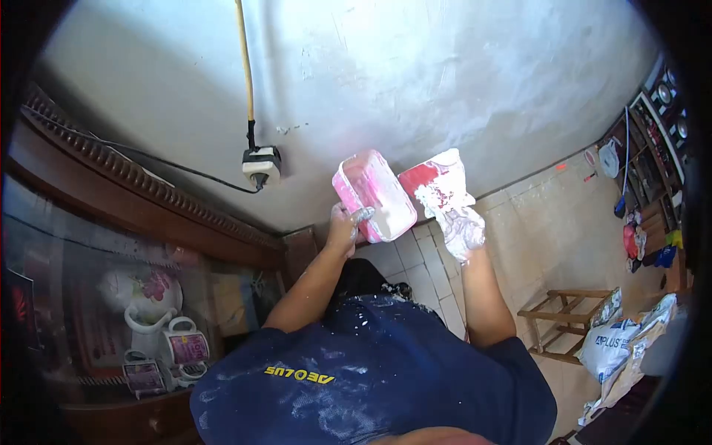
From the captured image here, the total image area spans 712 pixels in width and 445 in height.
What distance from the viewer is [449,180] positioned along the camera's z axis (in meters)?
0.38

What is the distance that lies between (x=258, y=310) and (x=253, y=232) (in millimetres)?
222

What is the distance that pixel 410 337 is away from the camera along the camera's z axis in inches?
11.48

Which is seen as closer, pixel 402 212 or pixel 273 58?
pixel 273 58

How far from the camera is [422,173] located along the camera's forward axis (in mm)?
398

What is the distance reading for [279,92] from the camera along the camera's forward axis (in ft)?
1.07

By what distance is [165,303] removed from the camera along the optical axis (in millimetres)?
322

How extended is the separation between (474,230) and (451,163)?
0.12 metres

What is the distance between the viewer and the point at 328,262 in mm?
421

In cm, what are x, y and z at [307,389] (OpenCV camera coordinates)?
(-4.5, 17.0, 17.4)

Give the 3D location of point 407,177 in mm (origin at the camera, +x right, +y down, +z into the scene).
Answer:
(103, -73, 419)

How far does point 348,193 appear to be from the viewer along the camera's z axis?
461 mm

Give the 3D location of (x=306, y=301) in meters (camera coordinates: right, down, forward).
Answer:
(-0.084, 0.154, 0.389)

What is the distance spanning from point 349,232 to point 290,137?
223 millimetres

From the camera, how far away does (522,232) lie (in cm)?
127.5

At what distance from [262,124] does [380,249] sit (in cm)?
112.2

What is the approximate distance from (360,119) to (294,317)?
1.358 ft

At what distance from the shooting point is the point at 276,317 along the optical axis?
374mm

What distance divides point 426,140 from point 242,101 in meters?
0.49
